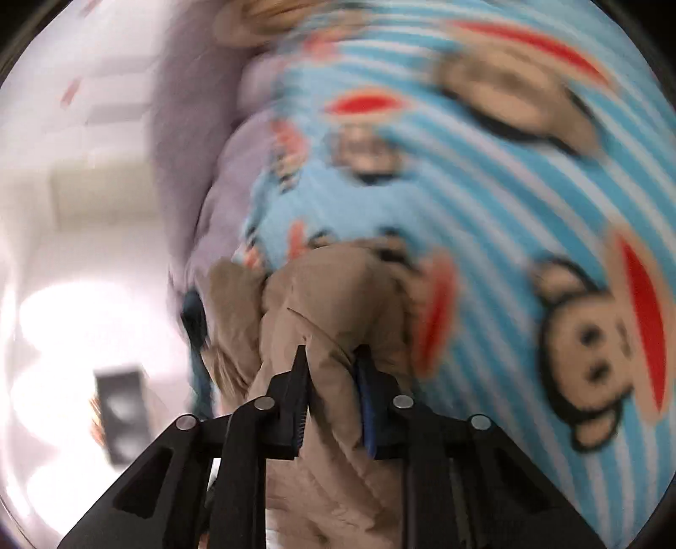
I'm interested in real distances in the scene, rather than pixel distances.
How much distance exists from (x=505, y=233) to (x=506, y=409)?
0.247 ft

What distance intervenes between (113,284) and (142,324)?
20.55 inches

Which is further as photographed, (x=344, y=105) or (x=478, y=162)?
(x=344, y=105)

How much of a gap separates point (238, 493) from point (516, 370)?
0.107 m

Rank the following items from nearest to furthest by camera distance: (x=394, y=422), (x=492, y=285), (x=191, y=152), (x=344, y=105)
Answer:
1. (x=394, y=422)
2. (x=492, y=285)
3. (x=344, y=105)
4. (x=191, y=152)

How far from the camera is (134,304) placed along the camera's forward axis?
5.478ft

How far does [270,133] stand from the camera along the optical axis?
0.872 feet

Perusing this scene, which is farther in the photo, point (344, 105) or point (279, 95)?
point (279, 95)

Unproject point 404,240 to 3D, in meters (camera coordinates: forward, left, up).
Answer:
(0.133, -0.039, 0.025)

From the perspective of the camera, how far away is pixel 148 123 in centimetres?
34.2

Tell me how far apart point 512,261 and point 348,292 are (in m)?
0.072

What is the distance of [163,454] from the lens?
2.05 inches

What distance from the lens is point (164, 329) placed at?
169.8 centimetres

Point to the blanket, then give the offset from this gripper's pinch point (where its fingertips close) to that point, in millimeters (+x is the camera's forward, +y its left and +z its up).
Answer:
[507, 211], offset (-47, -68, 67)

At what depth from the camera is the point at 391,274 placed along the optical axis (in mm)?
134

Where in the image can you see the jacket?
[334,296]

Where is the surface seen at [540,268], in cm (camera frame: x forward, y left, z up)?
(7.5, -7.9, 0.7)

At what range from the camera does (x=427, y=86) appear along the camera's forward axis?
0.298ft

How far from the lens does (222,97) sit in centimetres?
31.3
